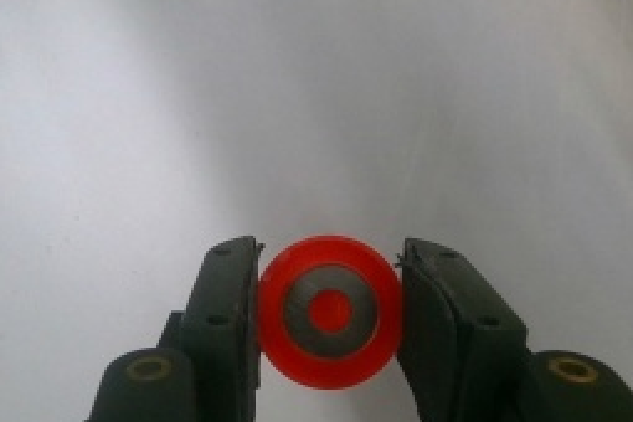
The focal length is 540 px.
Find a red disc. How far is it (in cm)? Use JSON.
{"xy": [326, 251], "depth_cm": 8.5}
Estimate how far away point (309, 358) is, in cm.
8.7
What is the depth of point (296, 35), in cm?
17.9
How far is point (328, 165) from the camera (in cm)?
17.4
